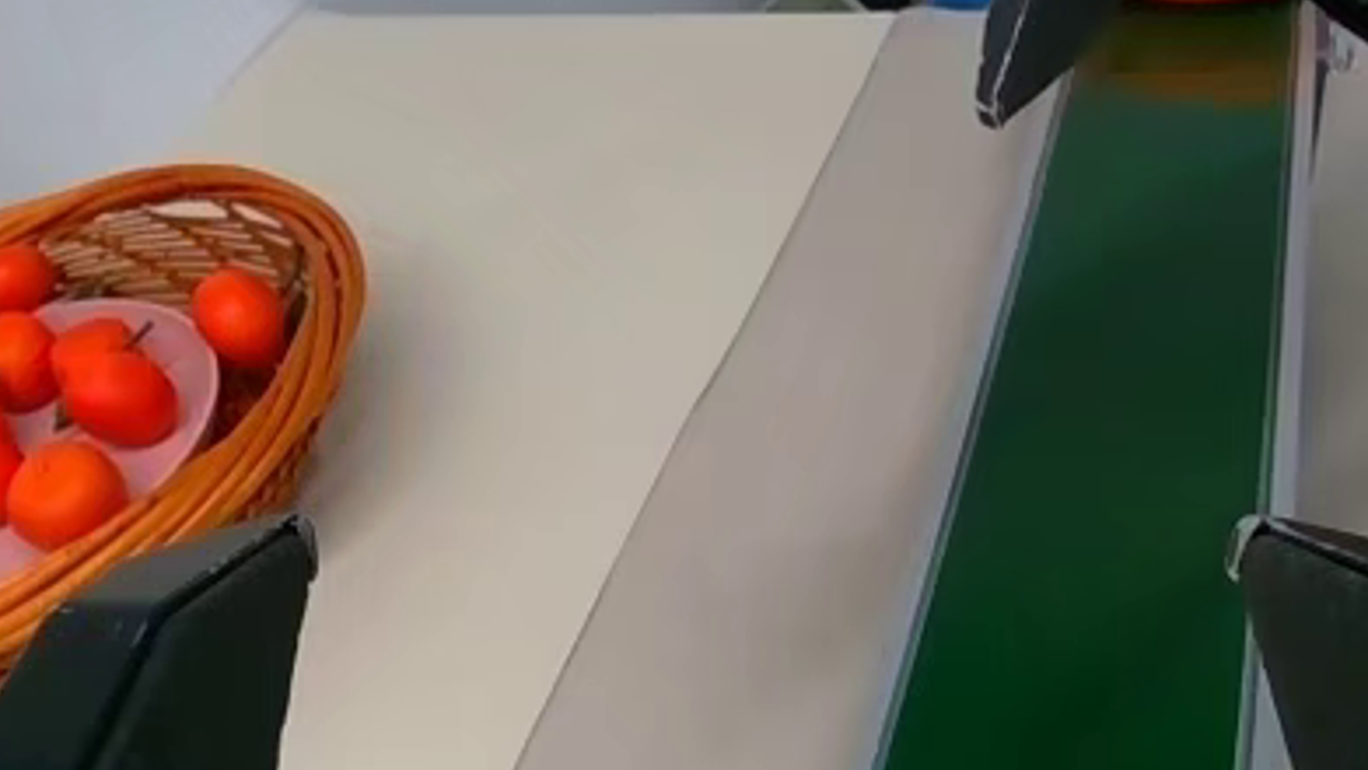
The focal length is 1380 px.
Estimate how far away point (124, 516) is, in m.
0.415
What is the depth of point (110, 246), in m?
0.585
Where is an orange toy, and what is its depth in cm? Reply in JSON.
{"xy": [68, 488], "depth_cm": 46.7}
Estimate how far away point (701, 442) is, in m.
0.505
